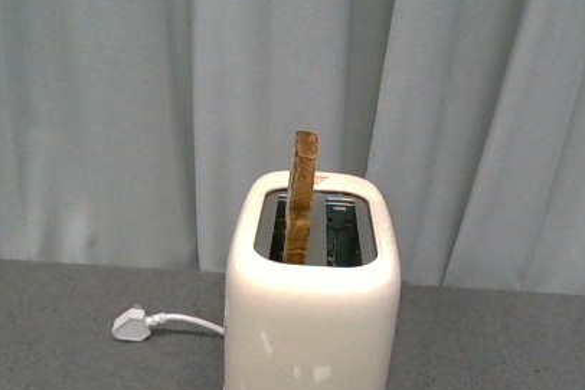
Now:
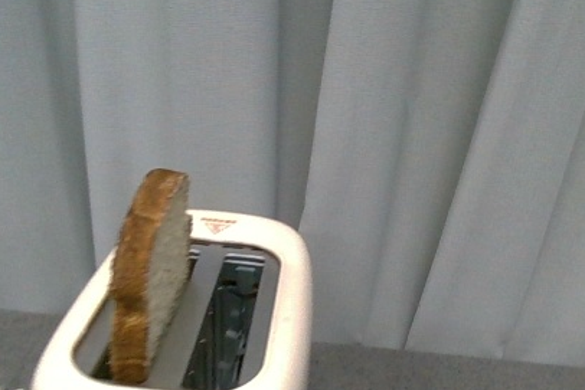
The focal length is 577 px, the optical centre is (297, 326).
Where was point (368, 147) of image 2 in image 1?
[416, 122]
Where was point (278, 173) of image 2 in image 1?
[344, 146]
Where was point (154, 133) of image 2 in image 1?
[251, 118]
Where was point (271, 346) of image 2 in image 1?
[379, 245]
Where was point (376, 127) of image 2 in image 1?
[422, 106]
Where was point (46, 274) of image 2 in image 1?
[156, 235]
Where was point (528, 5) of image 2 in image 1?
[535, 11]
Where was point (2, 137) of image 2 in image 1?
[131, 126]
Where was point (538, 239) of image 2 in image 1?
[547, 189]
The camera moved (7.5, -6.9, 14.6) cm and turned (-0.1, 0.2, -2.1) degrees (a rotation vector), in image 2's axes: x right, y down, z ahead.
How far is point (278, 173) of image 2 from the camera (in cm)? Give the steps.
Match in image 1: (344, 146)
Lens distortion: small
Without the rotation = (344, 146) rotated by (0.1, -0.2, 2.1) degrees = (349, 147)
Parallax in x = 349 - 278 = 71 px
Pixels from centre = 349 - 297 = 52 px
Depth = (focal length * move right - pixels from centre * move ahead) / parallax = (577 * 7.5 - 52 * 14.6) / 71 = (4327.5 - 759.2) / 71 = 3568.3 / 71 = 50.3 cm
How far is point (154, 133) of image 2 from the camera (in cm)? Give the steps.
Match in image 1: (251, 118)
Lens distortion: small
Without the rotation = (251, 118) rotated by (0.1, -0.2, 2.1) degrees = (257, 115)
Parallax in x = 257 - 154 = 103 px
Pixels from centre = 257 - 297 = -40 px
Depth = (focal length * move right - pixels from centre * move ahead) / parallax = (577 * 7.5 - (-40) * 14.6) / 103 = (4327.5 - (-584)) / 103 = 4911.5 / 103 = 47.7 cm
